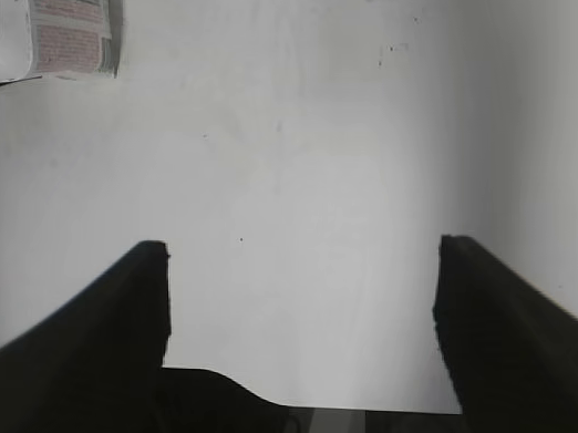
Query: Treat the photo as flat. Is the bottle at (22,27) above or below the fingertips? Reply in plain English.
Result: In the photo, the bottle at (22,27) is above the fingertips.
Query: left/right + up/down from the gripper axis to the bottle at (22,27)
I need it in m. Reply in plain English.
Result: Go 0.131 m to the left and 0.025 m up.
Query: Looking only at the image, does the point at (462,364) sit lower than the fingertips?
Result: Yes.
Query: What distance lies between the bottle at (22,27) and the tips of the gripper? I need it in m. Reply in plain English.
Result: About 0.217 m.
